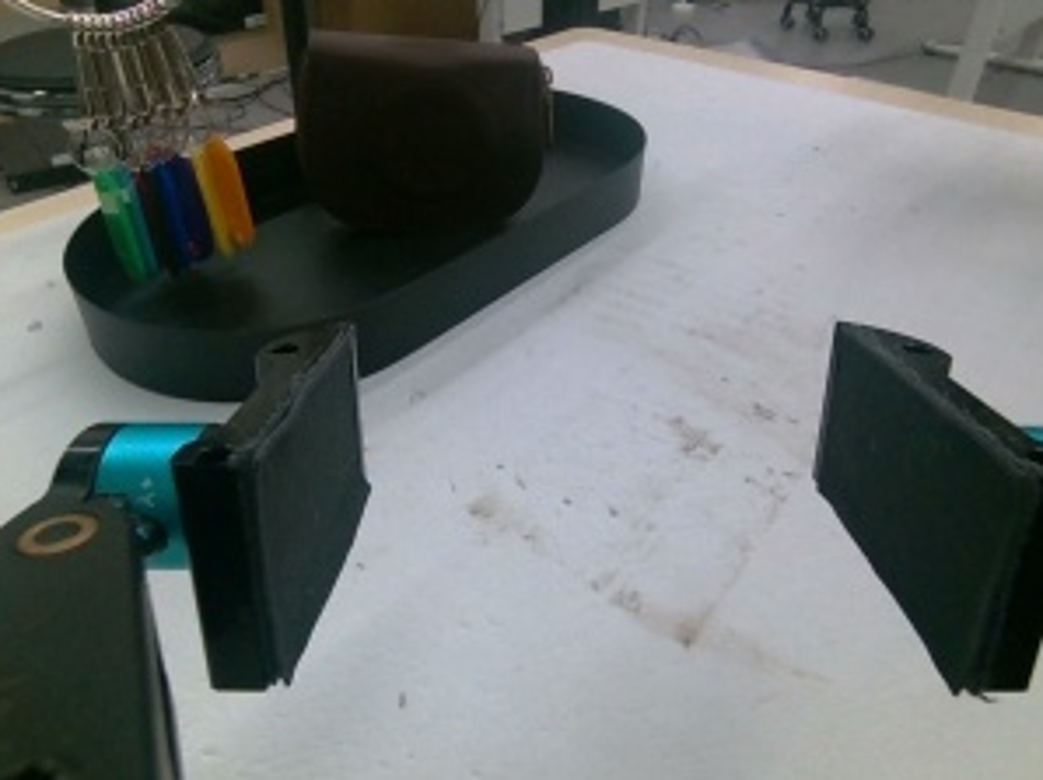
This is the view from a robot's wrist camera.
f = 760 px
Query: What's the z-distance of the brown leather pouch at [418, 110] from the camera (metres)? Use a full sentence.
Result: The brown leather pouch at [418, 110] is at a depth of 0.321 metres.
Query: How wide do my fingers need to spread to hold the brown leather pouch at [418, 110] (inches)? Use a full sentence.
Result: Side to side, the width of the brown leather pouch at [418, 110] is about 4.2 inches.
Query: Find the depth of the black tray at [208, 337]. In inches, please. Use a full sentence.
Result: The z-distance from the camera to the black tray at [208, 337] is 9.8 inches.
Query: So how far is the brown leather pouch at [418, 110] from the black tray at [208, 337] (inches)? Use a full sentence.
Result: Taking depth into account, the brown leather pouch at [418, 110] and the black tray at [208, 337] are 5.3 inches apart.
